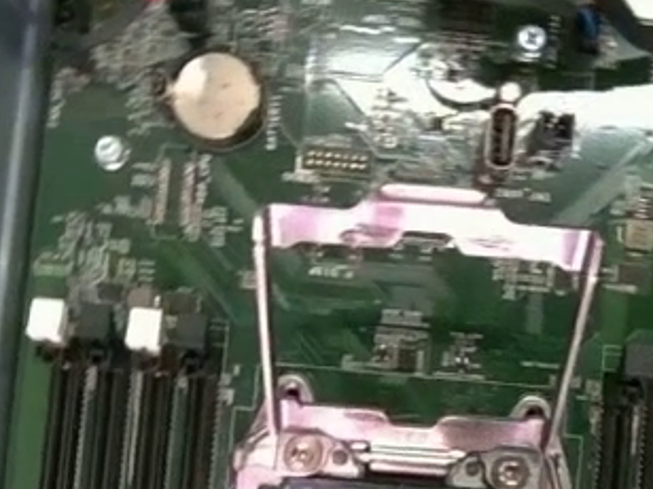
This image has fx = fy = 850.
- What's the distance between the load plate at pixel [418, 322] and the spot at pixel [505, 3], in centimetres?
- around 7.8 cm
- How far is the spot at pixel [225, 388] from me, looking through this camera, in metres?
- around 0.195 m
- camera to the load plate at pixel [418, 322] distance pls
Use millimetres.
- around 193 mm
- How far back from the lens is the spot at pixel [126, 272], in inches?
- around 7.9 in
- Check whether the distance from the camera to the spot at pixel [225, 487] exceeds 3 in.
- yes
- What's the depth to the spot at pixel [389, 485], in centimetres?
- around 18.3 cm
